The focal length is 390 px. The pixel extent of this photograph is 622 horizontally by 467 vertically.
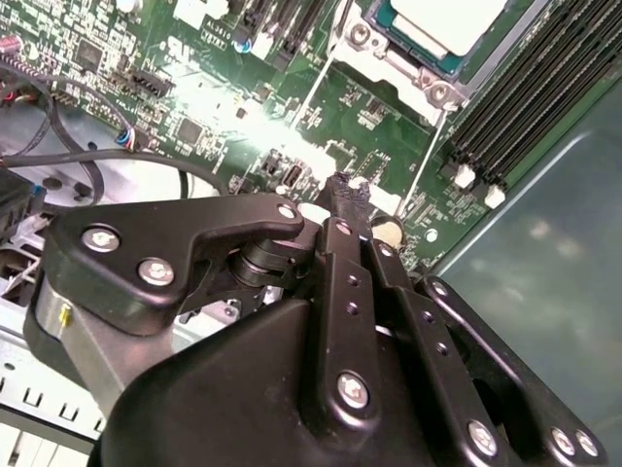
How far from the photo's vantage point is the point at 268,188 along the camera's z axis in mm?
218

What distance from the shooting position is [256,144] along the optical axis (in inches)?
8.14

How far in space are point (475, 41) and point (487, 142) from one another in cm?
4.9

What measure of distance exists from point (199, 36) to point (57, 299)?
15.4 cm

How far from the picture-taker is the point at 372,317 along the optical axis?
8.5 centimetres

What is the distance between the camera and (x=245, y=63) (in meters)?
0.19

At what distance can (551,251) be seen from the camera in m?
0.21

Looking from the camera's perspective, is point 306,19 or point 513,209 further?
point 513,209

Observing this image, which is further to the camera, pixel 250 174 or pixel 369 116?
pixel 250 174

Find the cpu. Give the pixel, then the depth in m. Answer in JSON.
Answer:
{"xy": [442, 17], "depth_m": 0.164}

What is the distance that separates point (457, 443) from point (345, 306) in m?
0.03

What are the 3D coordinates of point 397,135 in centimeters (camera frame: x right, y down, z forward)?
(4.6, -5.0, 19.9)

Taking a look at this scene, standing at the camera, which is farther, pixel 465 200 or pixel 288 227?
pixel 465 200

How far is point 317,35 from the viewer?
0.585ft

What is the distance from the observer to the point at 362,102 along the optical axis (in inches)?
7.57

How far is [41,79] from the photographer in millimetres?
194

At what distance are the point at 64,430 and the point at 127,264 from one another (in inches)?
7.73

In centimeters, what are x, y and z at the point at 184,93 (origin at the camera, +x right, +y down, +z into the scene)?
(-6.4, -7.0, 19.6)
